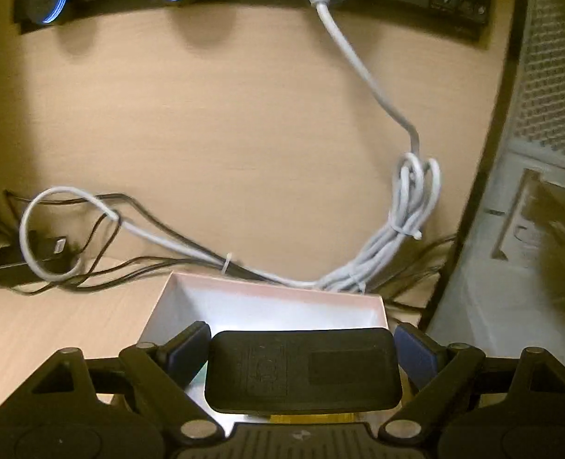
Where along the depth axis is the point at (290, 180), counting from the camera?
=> Estimated at 13.1 in.
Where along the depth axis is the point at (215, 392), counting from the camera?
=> Estimated at 4.4 in.
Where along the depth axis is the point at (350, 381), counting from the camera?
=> Estimated at 4.2 in.
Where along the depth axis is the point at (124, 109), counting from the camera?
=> Estimated at 12.4 in.
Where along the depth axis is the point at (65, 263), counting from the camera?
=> Estimated at 14.6 in.
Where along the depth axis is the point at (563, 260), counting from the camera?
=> Estimated at 7.0 in.
